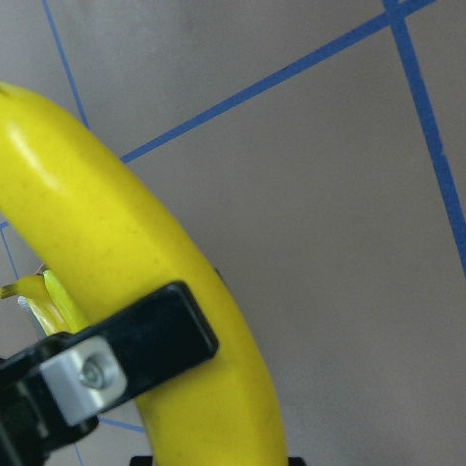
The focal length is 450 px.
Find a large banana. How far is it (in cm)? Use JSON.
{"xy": [114, 245], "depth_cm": 11.3}
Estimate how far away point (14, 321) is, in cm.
99.5
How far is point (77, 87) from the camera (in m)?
0.60
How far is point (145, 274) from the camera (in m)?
0.11
